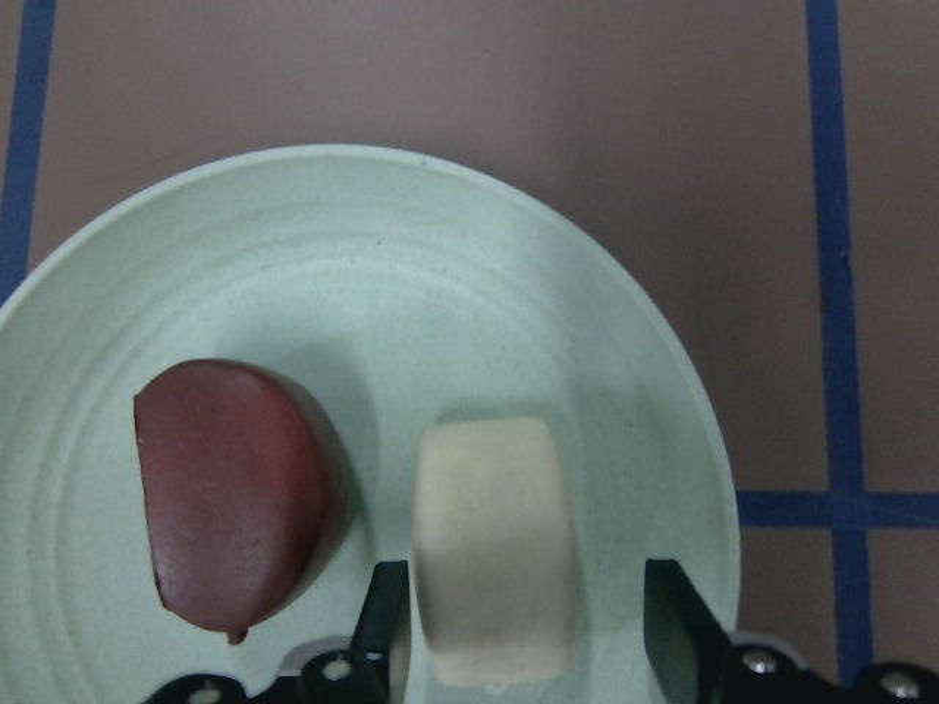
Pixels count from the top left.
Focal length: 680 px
vertical offset of the pale green plate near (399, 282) from the tool axis in the gripper frame?
[A] 7.4 cm down [B] 7.4 cm up
Answer: [B] 7.4 cm up
What left-right shift would put the TCP in line with the pale green plate?
[A] 3.3 cm left [B] 3.3 cm right
Answer: [A] 3.3 cm left
how much further forward from the fingertips to the pale green plate
[A] 2.5 cm [B] 1.0 cm [C] 1.6 cm [D] 3.9 cm
Answer: [D] 3.9 cm
